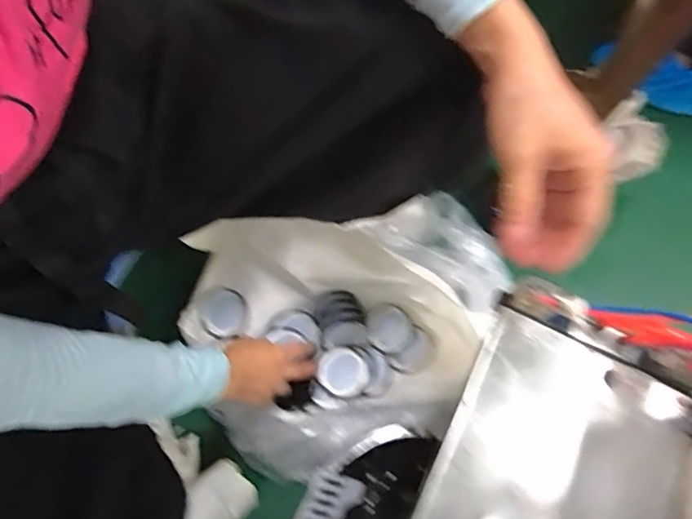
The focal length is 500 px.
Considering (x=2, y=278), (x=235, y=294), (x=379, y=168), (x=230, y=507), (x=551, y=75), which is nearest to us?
(x=551, y=75)

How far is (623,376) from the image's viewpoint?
0.40 m

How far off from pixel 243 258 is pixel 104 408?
335 mm

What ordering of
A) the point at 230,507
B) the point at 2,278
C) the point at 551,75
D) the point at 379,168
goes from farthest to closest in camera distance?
the point at 230,507
the point at 379,168
the point at 2,278
the point at 551,75

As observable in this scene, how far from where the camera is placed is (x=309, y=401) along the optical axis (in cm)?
66.2

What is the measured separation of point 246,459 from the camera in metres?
0.63

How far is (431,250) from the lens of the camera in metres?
0.66

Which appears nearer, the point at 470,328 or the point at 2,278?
the point at 2,278

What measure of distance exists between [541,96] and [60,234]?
13.12 inches

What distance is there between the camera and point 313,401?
662 mm

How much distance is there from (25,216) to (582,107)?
366mm

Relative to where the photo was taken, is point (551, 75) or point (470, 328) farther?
point (470, 328)

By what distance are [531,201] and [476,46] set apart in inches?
3.97

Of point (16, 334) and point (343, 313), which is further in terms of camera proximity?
point (343, 313)

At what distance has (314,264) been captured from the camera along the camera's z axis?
2.012 ft

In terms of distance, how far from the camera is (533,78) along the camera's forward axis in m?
0.29

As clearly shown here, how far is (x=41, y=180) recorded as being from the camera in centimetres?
34.2

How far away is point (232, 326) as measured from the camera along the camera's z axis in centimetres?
67.5

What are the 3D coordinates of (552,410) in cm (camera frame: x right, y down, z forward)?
(16.4, 12.0, 39.7)

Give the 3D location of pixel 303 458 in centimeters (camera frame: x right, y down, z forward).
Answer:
(-5.2, 24.4, 61.5)

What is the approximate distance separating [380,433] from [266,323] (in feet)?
0.68

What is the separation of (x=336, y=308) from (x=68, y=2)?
47.6cm

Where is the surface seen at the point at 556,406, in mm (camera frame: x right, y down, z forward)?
(166, 117, 397)
